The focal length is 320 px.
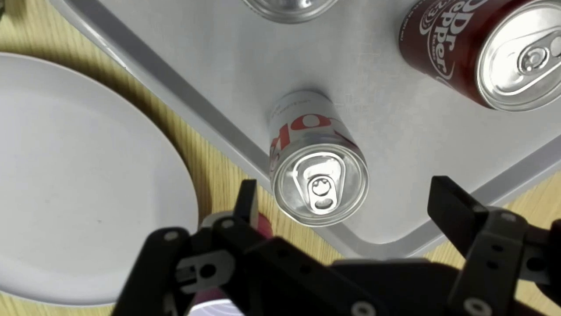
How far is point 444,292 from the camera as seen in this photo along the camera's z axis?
86 mm

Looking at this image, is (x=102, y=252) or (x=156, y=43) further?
(x=102, y=252)

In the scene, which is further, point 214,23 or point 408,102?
point 408,102

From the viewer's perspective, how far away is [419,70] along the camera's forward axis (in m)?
0.23

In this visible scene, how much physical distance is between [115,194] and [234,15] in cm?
19.5

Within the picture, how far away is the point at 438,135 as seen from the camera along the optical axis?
284mm

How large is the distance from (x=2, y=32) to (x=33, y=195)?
141 mm

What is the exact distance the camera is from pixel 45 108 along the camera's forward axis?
0.26 metres

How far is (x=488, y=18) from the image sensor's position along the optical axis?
154 millimetres

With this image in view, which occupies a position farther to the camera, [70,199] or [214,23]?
[70,199]

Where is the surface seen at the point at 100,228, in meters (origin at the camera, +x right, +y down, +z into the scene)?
(-0.179, 0.069, 0.316)

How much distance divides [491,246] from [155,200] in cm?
27.5

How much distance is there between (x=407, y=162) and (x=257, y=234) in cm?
22.3

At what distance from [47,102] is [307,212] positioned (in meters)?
0.23

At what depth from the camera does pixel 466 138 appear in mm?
286

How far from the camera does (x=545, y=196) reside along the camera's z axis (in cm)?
31.6

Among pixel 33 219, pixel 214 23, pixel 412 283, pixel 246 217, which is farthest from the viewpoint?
pixel 33 219

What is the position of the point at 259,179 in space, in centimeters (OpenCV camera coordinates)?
(-2.0, 1.8, 27.8)

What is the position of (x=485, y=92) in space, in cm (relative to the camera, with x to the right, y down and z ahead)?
(10.2, -3.3, 16.1)

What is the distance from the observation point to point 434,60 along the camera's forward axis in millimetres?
197

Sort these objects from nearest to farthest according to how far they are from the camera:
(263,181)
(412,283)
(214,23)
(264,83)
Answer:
(412,283), (214,23), (264,83), (263,181)

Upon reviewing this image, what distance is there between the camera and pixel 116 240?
0.32 meters

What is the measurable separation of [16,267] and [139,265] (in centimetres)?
33.6
